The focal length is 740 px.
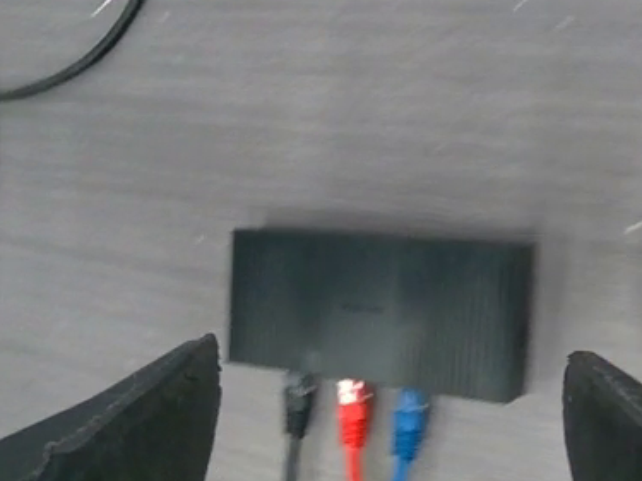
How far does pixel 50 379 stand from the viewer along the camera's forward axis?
455 mm

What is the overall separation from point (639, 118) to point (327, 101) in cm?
14.4

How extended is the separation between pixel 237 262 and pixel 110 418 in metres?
0.251

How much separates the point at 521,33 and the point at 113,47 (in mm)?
229

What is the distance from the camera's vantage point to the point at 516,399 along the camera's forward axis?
1.036ft

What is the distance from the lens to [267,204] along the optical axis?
0.378 meters

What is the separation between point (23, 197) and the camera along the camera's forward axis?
464 mm

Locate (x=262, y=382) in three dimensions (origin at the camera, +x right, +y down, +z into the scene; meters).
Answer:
(-0.029, 0.073, 0.381)

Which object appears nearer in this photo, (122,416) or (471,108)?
(122,416)

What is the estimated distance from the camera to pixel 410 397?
322 millimetres

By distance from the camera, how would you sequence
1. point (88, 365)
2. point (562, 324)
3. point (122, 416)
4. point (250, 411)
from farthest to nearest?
point (88, 365)
point (250, 411)
point (562, 324)
point (122, 416)

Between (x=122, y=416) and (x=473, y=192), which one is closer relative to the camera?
(x=122, y=416)

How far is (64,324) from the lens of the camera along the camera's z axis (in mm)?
449

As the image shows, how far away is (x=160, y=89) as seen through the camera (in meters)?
0.412

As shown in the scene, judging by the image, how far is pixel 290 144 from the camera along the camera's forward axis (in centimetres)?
37.2

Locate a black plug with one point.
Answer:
(298,401)

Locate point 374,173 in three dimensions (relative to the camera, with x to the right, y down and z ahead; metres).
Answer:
(0.026, -0.031, 0.350)

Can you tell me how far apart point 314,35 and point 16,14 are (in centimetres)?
20.5
